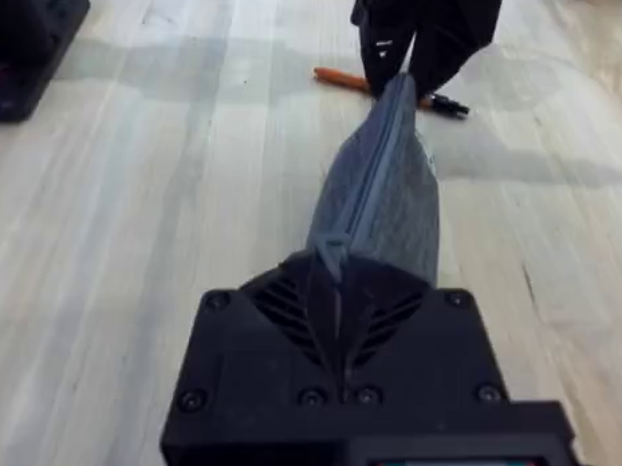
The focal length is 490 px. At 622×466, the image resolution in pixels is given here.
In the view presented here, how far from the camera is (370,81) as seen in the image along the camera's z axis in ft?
1.070

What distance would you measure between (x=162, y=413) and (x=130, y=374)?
1.21 inches

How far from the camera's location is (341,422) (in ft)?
0.338

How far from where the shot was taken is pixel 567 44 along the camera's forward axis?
49.5cm

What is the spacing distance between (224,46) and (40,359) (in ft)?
1.095

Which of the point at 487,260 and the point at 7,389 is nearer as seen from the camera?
the point at 7,389

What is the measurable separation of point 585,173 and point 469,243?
0.418ft

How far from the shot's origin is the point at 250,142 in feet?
1.311

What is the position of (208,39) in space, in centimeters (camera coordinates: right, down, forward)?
(-10.2, -19.5, 49.4)

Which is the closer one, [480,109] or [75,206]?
[75,206]

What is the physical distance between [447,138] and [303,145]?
4.73 inches

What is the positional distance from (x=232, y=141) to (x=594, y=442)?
0.319 meters

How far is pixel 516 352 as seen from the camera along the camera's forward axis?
28.7 cm

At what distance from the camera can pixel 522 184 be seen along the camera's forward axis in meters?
0.372

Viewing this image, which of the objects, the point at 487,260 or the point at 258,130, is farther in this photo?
the point at 258,130

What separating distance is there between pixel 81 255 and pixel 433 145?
10.86 inches

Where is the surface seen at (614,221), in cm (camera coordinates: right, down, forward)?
(22.2, -0.8, 34.9)

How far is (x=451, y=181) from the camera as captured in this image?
1.225ft

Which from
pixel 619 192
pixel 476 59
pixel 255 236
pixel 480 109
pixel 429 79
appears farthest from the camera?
pixel 476 59

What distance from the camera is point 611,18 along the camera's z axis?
0.530 metres

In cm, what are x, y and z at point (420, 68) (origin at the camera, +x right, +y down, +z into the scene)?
(7.0, -10.5, 30.9)

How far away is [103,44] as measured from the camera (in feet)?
1.597

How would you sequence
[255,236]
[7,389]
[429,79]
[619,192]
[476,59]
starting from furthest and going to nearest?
[476,59] → [619,192] → [255,236] → [429,79] → [7,389]
